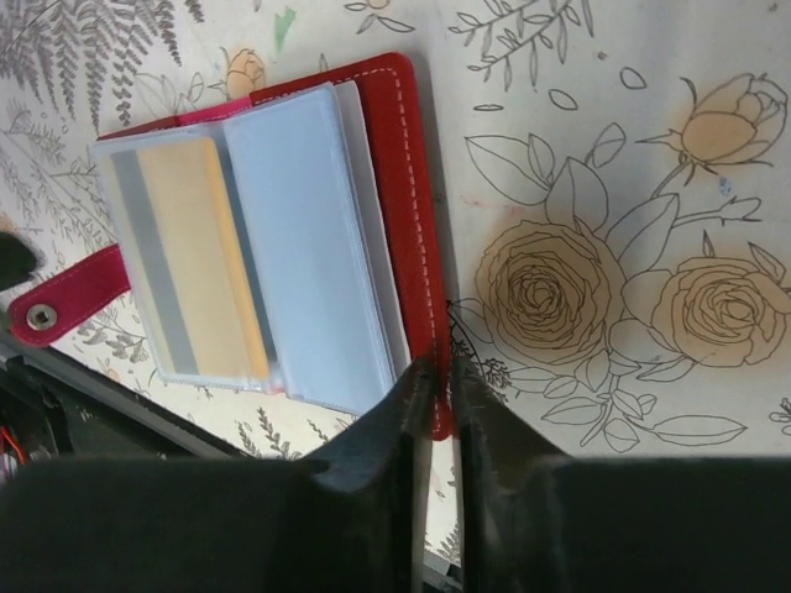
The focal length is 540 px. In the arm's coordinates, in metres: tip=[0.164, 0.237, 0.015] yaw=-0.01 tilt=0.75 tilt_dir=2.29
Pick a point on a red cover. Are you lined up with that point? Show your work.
Red cover: at (88, 284)
Where the gripper would land if it went straight down: (446, 365)
Gap right in the picture ≈ -0.129 m
Gap up in the picture ≈ 0.012 m
Picture right, in the arm's axes = (cos(yaw), sin(yaw)) = (cos(-0.01), sin(-0.01)) = (1.000, -0.010)
Picture up, in the arm's axes = (-sin(yaw), cos(yaw)) = (0.010, 1.000)
Move = gap right × picture right + gap up × picture up = -0.129 × (1.000, -0.010) + 0.012 × (0.010, 1.000) = (-0.129, 0.013) m
Goal = tip + move = (0.164, 0.237) + (-0.129, 0.013) = (0.035, 0.250) m
Length of the move = √((-0.129)² + 0.013²) = 0.130 m
Lined up (within 0.02 m)? 0.130 ≥ 0.02, so no
